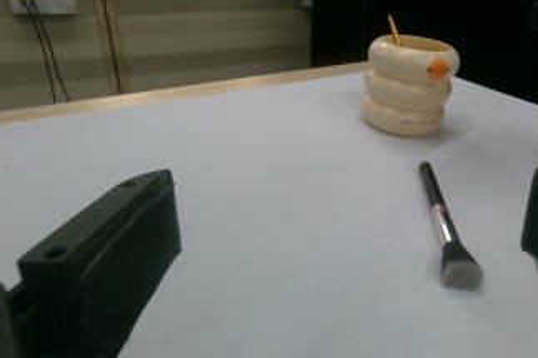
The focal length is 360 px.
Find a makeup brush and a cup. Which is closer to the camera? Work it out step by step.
Makeup brush: pixel (462, 270), depth ~ 22.0 cm
Cup: pixel (412, 70), depth ~ 37.4 cm
Depths: 22.0 < 37.4
Closer: makeup brush
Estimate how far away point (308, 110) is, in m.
0.456
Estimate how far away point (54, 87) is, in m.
1.282
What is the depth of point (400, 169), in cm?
35.1
